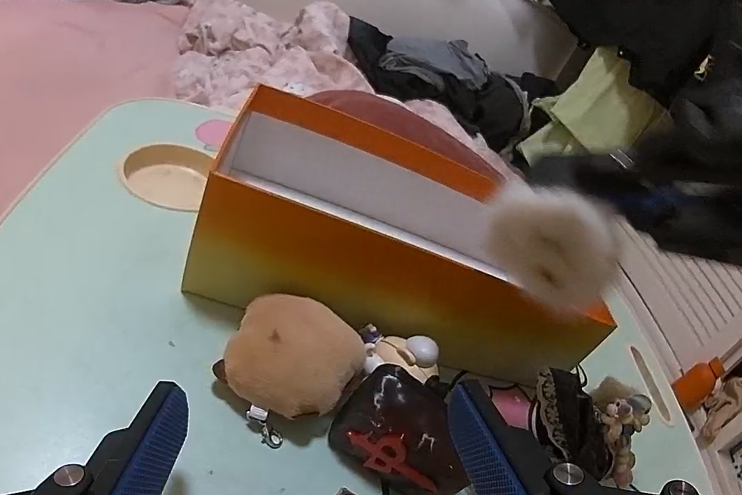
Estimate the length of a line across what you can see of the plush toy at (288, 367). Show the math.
Actual size: about 4.9 cm
Edges: (264, 410), (324, 305)
Apparent size = sqrt((324 - 264)^2 + (410 - 305)^2) = 121 px
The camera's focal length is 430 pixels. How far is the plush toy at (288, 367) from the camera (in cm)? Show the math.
Depth = focal length * actual size / apparent size = 430 * 4.9 / 121 = 17.4 cm
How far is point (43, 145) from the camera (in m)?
0.472
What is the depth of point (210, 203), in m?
0.166
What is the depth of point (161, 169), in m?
0.278
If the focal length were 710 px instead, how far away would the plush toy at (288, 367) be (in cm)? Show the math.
Depth = focal length * actual size / apparent size = 710 * 4.9 / 121 = 28.8 cm
